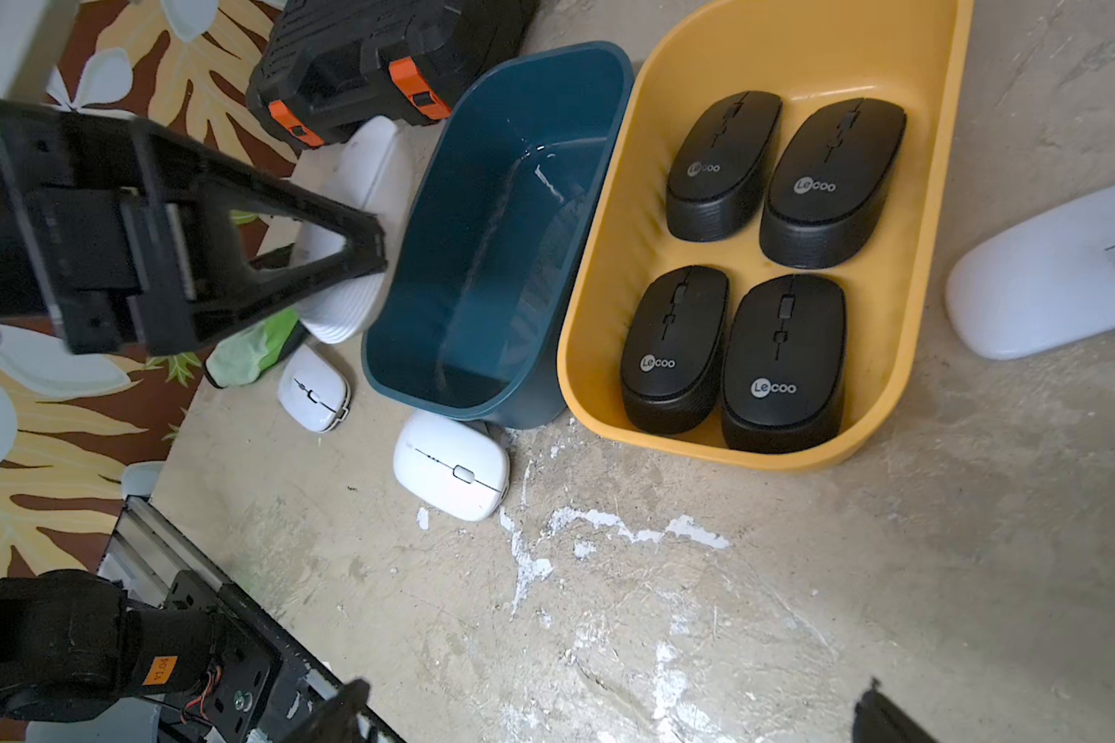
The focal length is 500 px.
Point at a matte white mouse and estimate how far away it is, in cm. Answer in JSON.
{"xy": [1018, 286], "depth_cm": 21.5}
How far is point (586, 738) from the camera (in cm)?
27.3
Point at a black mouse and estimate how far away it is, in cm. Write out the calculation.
Location: (827, 194)
Edges: (805, 268), (853, 99)
Size in the image = √((853 - 805)² + (268 - 99)²) = 176 px
Real size ≈ 9.5 cm
Distance = focal length × real size / size in the image = 500 × 9.5 / 176 = 27.0 cm
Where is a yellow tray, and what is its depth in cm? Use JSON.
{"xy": [821, 53], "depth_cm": 28.3}
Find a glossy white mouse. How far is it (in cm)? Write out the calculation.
Location: (312, 390)
Edges: (290, 414), (335, 369)
Size in the image = √((335 - 290)² + (414 - 369)²) = 64 px
Real size ≈ 5.8 cm
Distance = focal length × real size / size in the image = 500 × 5.8 / 64 = 45.3 cm
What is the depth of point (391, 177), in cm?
21.8
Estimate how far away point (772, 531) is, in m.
0.26
